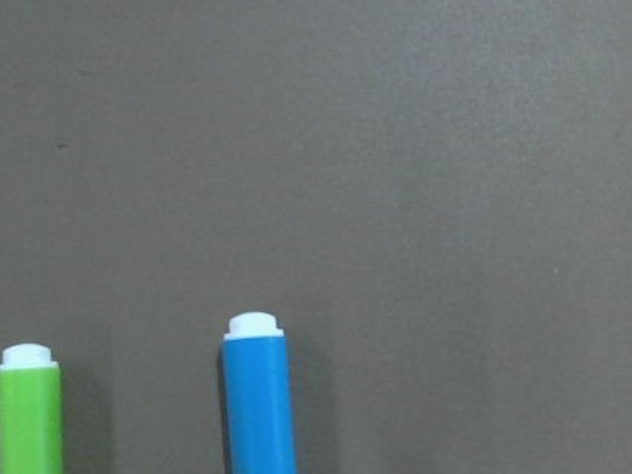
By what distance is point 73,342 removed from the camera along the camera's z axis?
19.7 centimetres

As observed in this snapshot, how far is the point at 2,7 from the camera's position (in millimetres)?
213

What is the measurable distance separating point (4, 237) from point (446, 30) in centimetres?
13.3

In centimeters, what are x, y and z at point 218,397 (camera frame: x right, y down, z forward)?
(-2.5, 4.2, 19.5)

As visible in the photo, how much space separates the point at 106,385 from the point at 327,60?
0.106m

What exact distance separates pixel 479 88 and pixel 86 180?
0.109 meters

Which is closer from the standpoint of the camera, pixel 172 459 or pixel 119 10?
pixel 172 459

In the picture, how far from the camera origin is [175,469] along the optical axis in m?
0.192

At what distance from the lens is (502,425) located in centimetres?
19.6

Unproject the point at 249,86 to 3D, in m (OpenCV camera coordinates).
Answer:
(-0.018, -0.041, 0.210)

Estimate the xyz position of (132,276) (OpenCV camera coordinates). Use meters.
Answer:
(-0.049, 0.011, 0.200)

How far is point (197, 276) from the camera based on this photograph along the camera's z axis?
0.201m

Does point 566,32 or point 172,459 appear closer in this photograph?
point 172,459

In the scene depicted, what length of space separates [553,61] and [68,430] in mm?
162

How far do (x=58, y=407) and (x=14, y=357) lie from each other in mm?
17

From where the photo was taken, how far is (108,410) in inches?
7.63

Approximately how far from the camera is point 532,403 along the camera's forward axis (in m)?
0.197

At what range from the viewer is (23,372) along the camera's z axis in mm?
179

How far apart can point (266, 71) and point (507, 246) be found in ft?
0.262

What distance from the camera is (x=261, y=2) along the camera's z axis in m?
0.215
